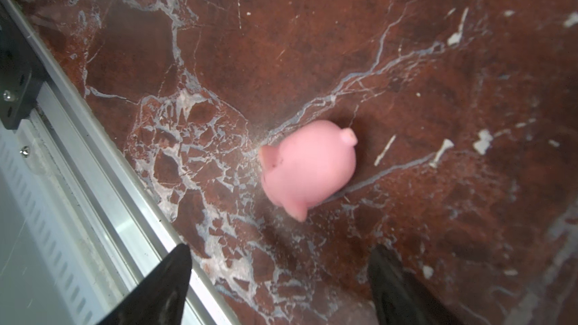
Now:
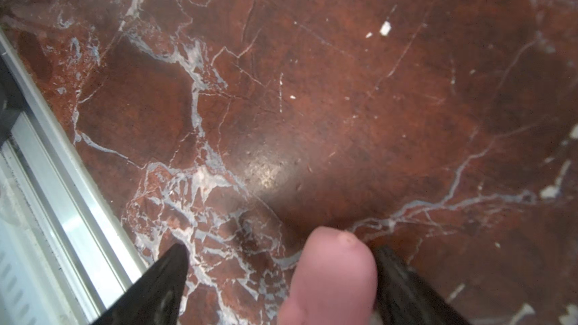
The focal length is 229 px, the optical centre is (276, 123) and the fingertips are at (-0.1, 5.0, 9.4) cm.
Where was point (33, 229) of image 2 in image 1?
[56, 175]
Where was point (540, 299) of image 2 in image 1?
[456, 132]
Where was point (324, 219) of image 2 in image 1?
[279, 108]
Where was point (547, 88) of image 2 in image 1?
out of view
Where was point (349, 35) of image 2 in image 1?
out of view
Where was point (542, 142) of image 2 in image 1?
out of view
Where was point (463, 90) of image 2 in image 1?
out of view
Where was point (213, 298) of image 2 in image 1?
[198, 199]
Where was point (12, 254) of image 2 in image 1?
[41, 201]
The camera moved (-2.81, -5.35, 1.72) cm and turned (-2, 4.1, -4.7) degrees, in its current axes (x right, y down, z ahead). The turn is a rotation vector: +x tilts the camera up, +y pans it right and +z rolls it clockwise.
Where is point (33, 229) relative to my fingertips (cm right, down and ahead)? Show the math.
Match in image 1: (56, 175)
Lens distortion: small
With the camera's turn undone = (56, 175) rotated by (2, -4.1, 4.7) degrees = (20, 150)
Shift in y = 150 - 229 = -79 px
Pixels from centre = 150 - 123 = 27 px
Depth = (focal length * move down - pixels from centre * move ahead) / shift = (229 * (-5.35) - 27 * 1.72) / (-79) = (-1225.15 - 46.44) / (-79) = -1271.59 / (-79) = 16.1 cm
Right of the camera ~ -17.2 cm
Down from the camera ~ 7.0 cm
From the fingertips = (right, down, depth) - fingertips = (-17.2, 7.0, 16.1) - (-0.1, 5.0, 9.4) = (-17.1, 2.0, 6.7) cm
Between the fingers? no
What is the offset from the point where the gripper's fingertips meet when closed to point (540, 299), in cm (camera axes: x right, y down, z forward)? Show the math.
Match in image 1: (456, 132)
Lens distortion: small
With the camera's turn undone = (456, 132) rotated by (2, -4.1, 4.7) degrees = (430, 137)
Shift in y = 137 - 299 = -162 px
Pixels from centre = 137 - 123 = 14 px
Depth = (focal length * move down - pixels from centre * move ahead) / shift = (229 * (-5.35) - 14 * 1.72) / (-162) = (-1225.15 - 24.08) / (-162) = -1249.23 / (-162) = 7.7 cm
Right of the camera ~ 9.0 cm
Down from the camera ~ 5.5 cm
From the fingertips = (right, down, depth) - fingertips = (9.0, 5.5, 7.7) - (-0.1, 5.0, 9.4) = (9.1, 0.5, -1.7) cm
Between the fingers? no
